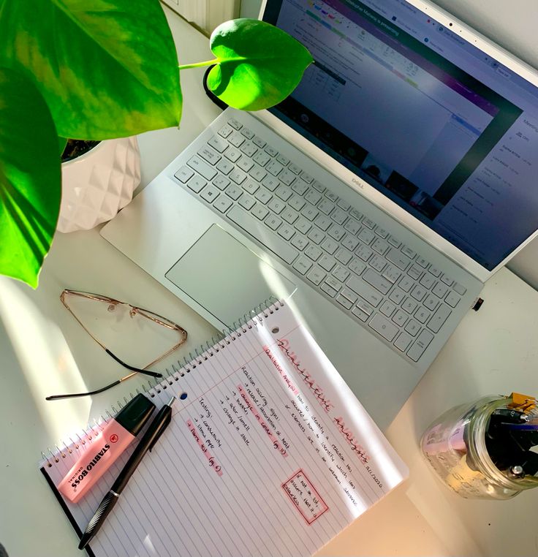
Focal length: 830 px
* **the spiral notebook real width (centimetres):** 20
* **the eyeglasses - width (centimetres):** 12
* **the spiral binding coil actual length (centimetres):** 26
